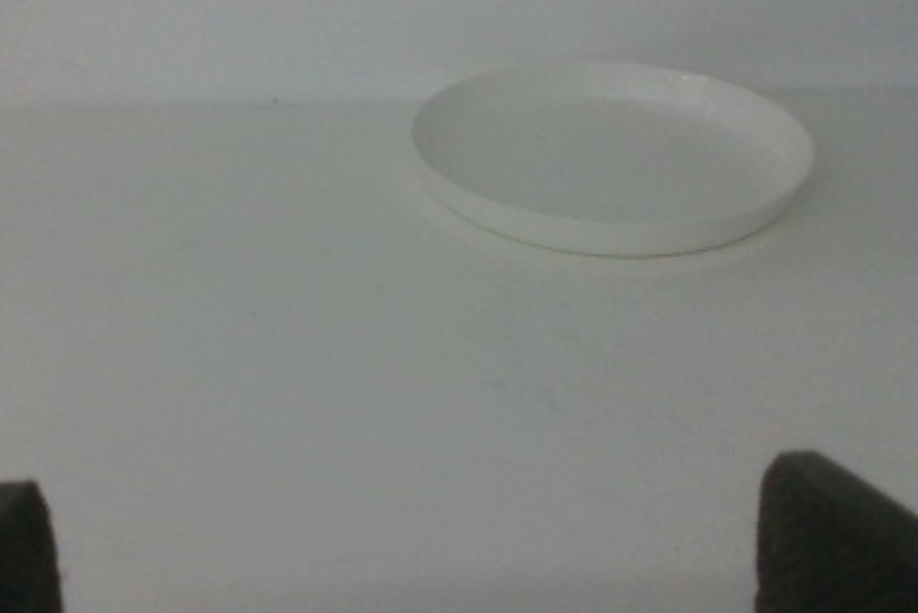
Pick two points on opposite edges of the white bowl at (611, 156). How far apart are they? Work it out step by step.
Real span ≈ 18.0 cm
Edges: (420, 161), (815, 161)
Span in the image = 815 − 420 = 395 px
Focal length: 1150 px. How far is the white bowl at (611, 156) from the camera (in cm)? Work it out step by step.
Depth = focal length × real span / span in the image = 1150 × 18.0 / 395 = 52.4 cm
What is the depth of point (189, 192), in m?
0.551
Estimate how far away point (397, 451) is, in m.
0.378
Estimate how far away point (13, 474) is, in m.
0.373
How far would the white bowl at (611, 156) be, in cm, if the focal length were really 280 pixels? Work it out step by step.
Depth = focal length × real span / span in the image = 280 × 18.0 / 395 = 12.8 cm
